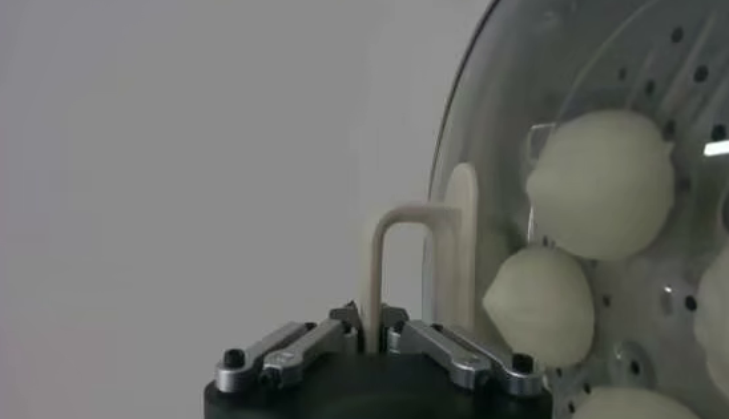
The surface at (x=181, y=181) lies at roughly 48.7cm from the camera.
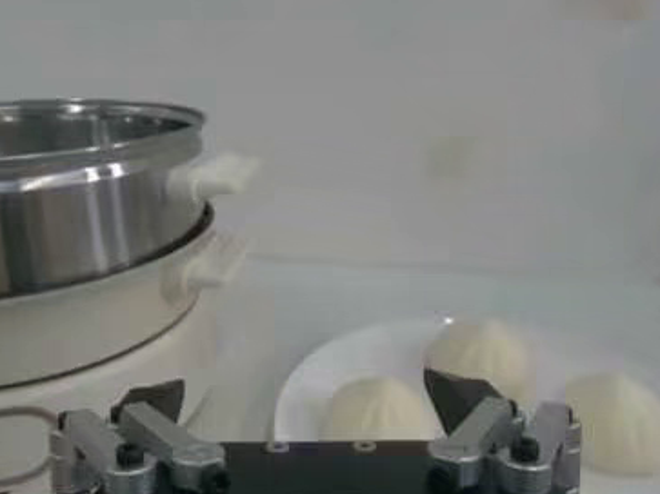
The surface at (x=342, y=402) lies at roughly 41.6cm from the camera.
